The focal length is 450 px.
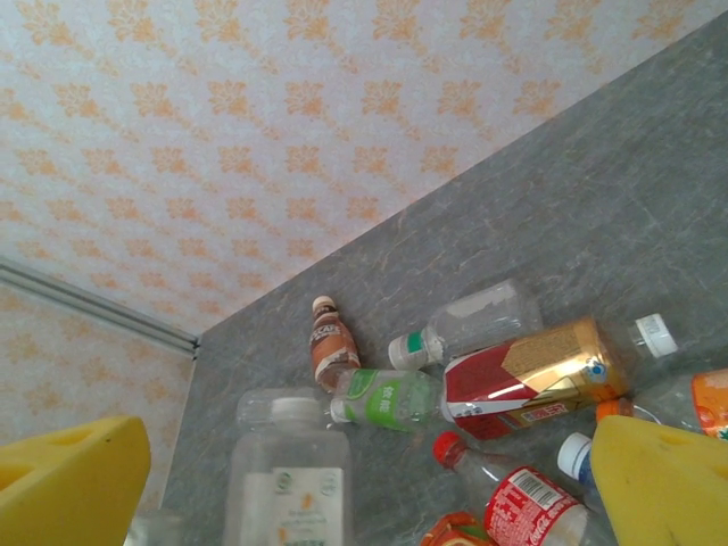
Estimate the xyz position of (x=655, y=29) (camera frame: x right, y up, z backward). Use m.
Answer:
(0.310, 0.260, -0.476)

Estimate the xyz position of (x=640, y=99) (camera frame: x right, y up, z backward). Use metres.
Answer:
(0.297, 0.185, -0.480)

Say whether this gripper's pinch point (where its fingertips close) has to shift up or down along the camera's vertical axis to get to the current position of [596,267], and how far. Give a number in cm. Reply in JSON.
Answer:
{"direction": "up", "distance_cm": 3.7}

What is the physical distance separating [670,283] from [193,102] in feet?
1.807

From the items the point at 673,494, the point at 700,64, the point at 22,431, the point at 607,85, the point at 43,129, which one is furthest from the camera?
the point at 22,431

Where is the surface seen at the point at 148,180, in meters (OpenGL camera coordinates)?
(-0.323, 0.131, -0.649)

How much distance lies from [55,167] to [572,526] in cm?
74.7

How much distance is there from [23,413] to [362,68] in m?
0.779

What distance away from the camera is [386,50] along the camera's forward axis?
49.8cm

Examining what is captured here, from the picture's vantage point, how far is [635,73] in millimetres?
502

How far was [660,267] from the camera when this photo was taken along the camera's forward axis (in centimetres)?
38.7

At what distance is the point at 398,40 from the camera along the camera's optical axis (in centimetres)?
48.9

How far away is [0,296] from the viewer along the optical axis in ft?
2.567

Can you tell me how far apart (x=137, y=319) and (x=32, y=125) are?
460 mm

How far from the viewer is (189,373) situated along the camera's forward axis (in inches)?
39.30

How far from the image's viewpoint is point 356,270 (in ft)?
2.261

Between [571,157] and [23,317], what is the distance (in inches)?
36.61

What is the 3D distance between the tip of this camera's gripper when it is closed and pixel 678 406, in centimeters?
29.1

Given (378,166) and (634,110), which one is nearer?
(634,110)

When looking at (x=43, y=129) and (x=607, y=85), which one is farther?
(x=43, y=129)

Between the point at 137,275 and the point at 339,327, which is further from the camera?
the point at 137,275

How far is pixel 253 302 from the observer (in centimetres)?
89.7

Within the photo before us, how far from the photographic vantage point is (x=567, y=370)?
0.338m

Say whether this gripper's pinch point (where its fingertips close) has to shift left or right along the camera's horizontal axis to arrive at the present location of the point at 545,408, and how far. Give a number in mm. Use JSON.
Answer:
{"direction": "right", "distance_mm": 142}

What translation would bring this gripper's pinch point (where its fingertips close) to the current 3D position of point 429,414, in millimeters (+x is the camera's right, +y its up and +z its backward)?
(58, -105, -336)

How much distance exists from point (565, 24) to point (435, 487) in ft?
1.644

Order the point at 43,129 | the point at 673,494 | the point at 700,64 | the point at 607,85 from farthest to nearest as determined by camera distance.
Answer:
the point at 43,129, the point at 607,85, the point at 700,64, the point at 673,494
